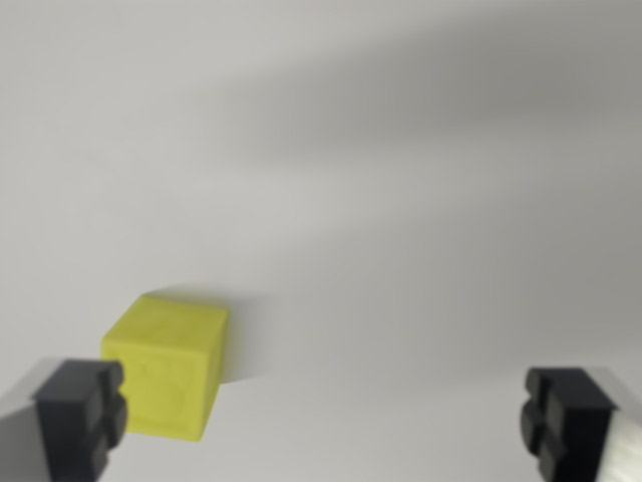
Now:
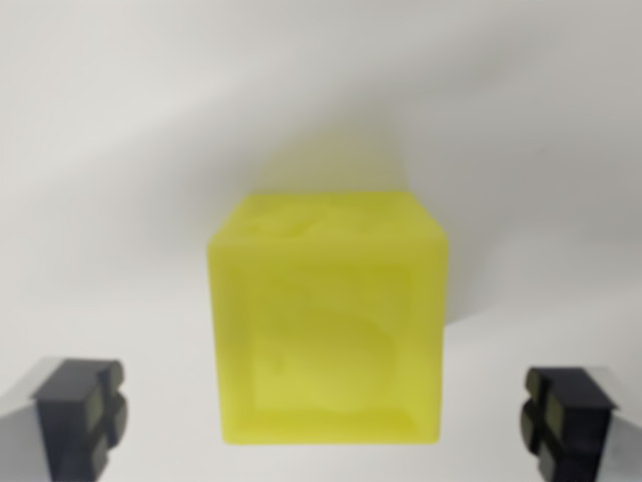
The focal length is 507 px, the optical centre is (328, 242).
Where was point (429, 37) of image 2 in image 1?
[245, 241]
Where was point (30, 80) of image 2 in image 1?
[35, 224]
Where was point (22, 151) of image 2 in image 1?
[25, 257]
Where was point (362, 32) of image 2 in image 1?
[211, 233]
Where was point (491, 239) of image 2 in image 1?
[269, 342]
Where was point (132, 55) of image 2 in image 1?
[91, 223]
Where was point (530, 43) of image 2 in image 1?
[294, 253]
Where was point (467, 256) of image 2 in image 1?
[256, 348]
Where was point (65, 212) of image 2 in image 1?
[42, 290]
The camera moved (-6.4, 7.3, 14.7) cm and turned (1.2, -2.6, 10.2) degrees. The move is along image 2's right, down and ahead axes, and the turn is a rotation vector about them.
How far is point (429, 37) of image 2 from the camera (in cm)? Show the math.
Match in image 1: (245, 241)
Lens distortion: small
Without the rotation = (245, 241) rotated by (-1.2, 2.6, -10.2) degrees = (270, 264)
Disparity in y = 264 - 37 = 227 px
Pixels from centre = 264 - 242 = 22 px
Depth = (focal length * move down - pixels from centre * move ahead) / disparity = (507 * 7.3 - 22 * 14.7) / 227 = (3701.1 - 323.4) / 227 = 3377.7 / 227 = 14.9 cm
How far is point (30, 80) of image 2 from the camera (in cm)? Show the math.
Match in image 1: (35, 224)
Lens distortion: small
Without the rotation = (35, 224) rotated by (-1.2, 2.6, -10.2) degrees = (67, 284)
Disparity in y = 284 - 80 = 204 px
Pixels from centre = 284 - 242 = 42 px
Depth = (focal length * move down - pixels from centre * move ahead) / disparity = (507 * 7.3 - 42 * 14.7) / 204 = (3701.1 - 617.4) / 204 = 3083.7 / 204 = 15.1 cm
